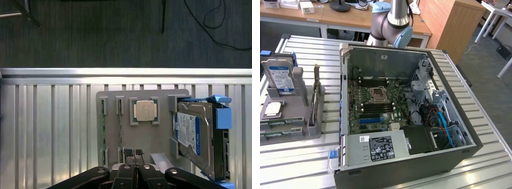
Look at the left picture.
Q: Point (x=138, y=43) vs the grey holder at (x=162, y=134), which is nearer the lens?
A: The grey holder at (x=162, y=134)
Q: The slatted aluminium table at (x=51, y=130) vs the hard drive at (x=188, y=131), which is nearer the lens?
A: The hard drive
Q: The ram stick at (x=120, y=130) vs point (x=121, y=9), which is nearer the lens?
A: The ram stick at (x=120, y=130)
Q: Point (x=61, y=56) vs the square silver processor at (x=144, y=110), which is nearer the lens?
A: The square silver processor at (x=144, y=110)
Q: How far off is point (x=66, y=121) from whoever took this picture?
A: 34.5 cm
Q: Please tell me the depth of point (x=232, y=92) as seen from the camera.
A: 36.0 cm
